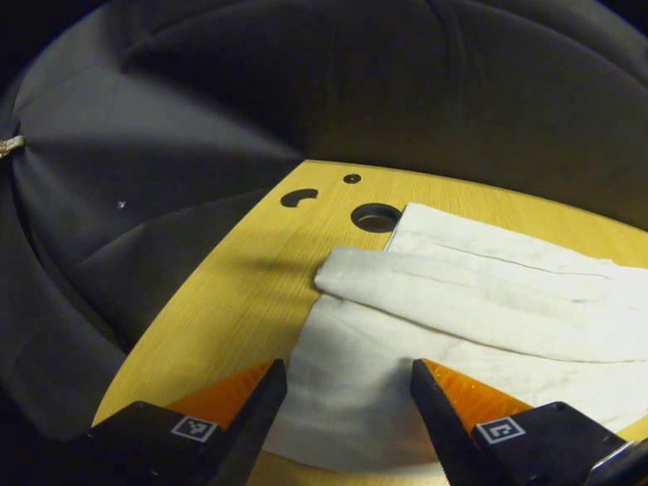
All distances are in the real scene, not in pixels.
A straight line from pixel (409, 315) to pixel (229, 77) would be 13.9 in long.
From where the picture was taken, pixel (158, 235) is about 15.4 in away.
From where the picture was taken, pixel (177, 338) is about 6.5 in away.
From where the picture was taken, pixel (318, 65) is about 9.0 in away.
